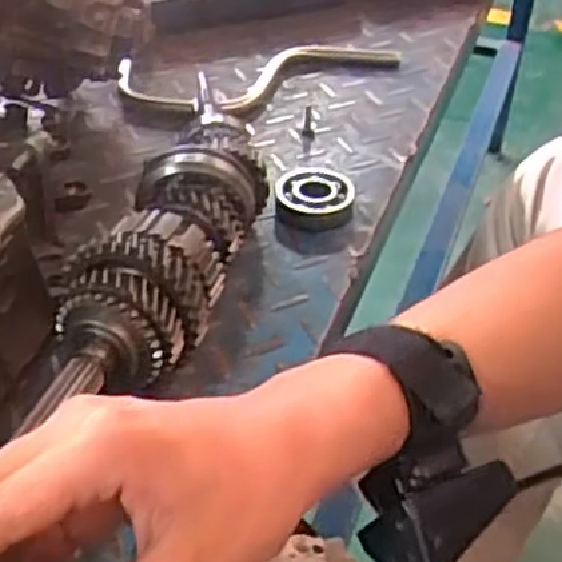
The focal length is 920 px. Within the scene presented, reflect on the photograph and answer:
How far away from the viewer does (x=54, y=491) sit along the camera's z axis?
28.5cm

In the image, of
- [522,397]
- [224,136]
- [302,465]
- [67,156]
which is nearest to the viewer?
[302,465]

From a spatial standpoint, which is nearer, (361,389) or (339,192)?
(361,389)

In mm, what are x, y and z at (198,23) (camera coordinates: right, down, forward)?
(-76, -237, 825)

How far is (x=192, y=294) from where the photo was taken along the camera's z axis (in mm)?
454

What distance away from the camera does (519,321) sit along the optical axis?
1.491 ft

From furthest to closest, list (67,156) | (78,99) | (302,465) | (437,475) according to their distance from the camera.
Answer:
(78,99), (67,156), (437,475), (302,465)

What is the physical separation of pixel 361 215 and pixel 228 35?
0.30 m

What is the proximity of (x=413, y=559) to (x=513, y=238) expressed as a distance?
16.03 inches

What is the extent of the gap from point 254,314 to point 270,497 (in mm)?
220

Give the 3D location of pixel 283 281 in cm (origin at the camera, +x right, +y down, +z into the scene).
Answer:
(0.1, 0.0, 55.6)

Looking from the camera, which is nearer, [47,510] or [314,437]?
[47,510]

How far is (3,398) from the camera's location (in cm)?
46.6

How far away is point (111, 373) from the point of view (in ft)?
1.43

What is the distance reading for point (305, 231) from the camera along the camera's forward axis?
1.942 ft

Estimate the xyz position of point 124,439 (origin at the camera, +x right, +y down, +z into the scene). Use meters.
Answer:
(-0.049, 0.050, 0.292)

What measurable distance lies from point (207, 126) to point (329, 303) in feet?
0.47

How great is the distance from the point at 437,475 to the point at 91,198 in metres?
0.32

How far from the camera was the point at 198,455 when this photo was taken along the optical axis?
0.995 feet

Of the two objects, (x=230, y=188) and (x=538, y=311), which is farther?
(x=230, y=188)

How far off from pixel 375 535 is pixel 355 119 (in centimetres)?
40.9

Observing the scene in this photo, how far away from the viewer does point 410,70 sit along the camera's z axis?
77.8 cm

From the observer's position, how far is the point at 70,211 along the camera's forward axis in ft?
1.98
